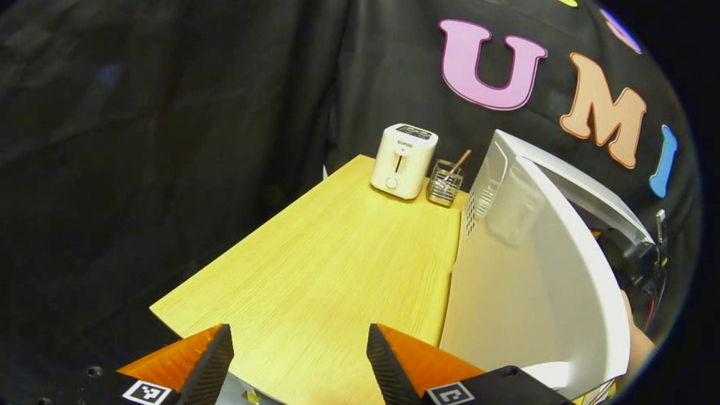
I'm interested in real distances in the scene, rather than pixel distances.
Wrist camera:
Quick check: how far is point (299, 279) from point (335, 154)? 657 mm
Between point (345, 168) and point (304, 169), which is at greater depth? point (304, 169)
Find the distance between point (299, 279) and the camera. 330 mm
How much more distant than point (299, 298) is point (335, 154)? 609 mm
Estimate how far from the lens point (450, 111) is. 741 mm
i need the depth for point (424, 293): 369 mm
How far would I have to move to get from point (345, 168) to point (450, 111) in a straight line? 389 mm
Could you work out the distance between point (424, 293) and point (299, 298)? 186 mm
